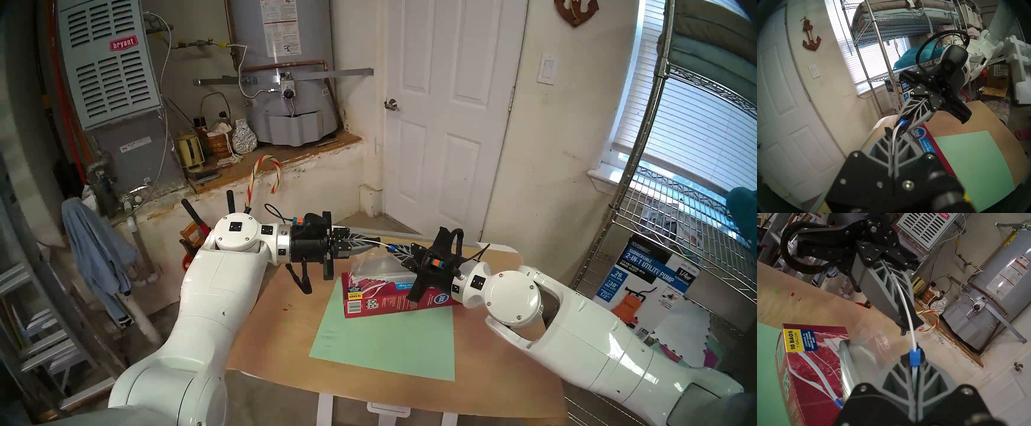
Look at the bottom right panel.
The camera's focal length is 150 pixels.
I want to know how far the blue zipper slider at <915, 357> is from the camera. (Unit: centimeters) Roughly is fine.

I'd say 11 cm.

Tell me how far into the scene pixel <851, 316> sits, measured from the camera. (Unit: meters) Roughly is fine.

About 0.35 m.

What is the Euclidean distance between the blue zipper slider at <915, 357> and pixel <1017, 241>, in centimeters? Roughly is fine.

Just about 174 cm.

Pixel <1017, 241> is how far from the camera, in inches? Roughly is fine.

Depth: 45 in.

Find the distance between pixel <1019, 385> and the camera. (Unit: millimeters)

It's about 895 mm away.

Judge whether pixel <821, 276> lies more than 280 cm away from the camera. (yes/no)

No.

